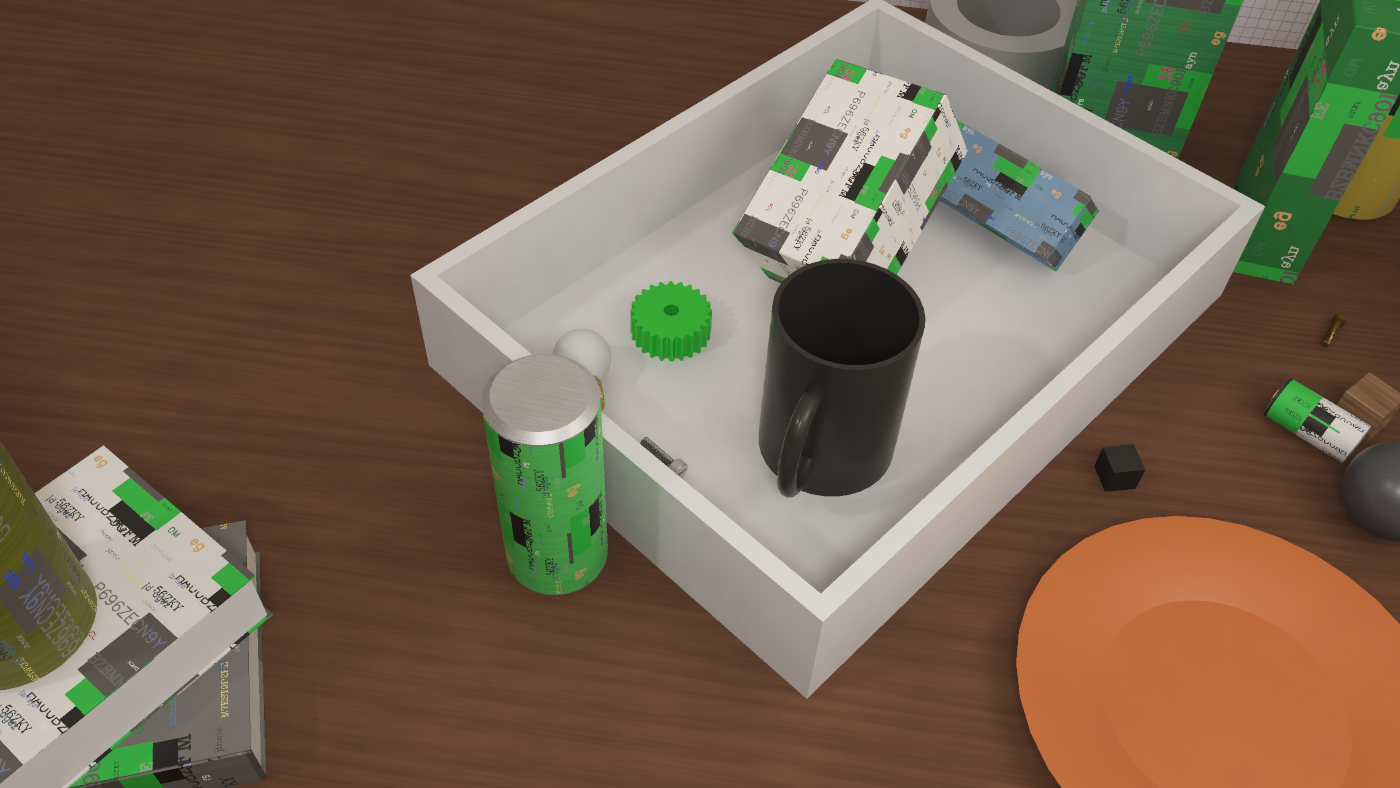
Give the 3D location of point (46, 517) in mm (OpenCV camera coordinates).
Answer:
(-267, 51, 511)

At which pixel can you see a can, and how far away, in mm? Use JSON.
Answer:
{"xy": [548, 471], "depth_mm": 558}

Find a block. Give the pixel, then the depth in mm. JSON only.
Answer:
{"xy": [1119, 467], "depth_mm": 686}

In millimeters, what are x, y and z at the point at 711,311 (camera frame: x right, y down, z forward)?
(7, -49, 747)

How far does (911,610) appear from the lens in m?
0.645

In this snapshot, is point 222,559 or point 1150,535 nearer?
point 222,559

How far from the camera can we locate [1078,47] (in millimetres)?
821

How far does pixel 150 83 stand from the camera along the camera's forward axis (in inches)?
35.69

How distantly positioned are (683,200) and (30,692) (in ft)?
1.555

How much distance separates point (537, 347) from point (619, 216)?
100 mm

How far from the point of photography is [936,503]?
597mm

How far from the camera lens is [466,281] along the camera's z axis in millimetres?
706

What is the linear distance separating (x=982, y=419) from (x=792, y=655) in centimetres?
20.7

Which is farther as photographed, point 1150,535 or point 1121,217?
point 1121,217

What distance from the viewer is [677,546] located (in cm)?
62.4

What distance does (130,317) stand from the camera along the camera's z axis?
29.89 inches

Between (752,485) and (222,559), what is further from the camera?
(752,485)

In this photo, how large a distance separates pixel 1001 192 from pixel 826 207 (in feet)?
0.466

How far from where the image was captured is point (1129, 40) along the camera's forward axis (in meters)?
0.809
